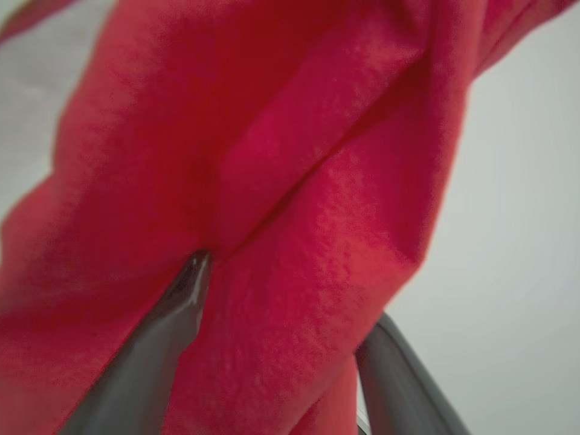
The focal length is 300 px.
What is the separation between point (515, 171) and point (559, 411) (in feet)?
1.265

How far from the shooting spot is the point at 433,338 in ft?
1.844

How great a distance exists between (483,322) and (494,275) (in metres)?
0.088

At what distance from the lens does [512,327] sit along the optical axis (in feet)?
1.604

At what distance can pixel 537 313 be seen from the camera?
464 mm

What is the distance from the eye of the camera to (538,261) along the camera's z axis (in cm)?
46.5

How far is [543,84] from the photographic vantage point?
453 mm

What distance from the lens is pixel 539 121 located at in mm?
459

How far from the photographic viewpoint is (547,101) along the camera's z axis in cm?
45.2

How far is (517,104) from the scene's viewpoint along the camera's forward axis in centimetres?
47.7

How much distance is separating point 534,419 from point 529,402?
0.030 meters

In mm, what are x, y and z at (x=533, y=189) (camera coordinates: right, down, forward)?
(372, -43, 468)

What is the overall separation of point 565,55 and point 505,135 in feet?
0.402

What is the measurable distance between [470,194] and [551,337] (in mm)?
255

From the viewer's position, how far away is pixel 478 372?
52.4cm

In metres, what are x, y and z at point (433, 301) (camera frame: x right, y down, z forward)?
(0.237, 0.138, 0.491)

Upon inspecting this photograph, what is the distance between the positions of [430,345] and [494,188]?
31.3 cm

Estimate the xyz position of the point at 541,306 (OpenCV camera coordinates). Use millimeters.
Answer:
(392, 139, 461)
